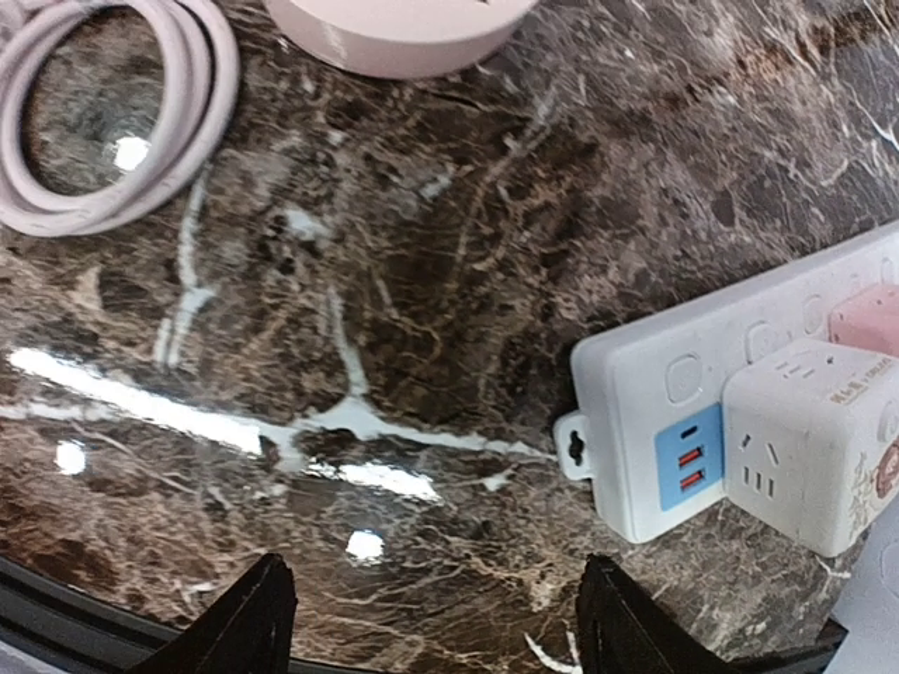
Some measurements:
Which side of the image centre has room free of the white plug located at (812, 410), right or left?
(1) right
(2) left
2
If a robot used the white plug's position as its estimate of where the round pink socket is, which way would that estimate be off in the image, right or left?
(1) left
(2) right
2
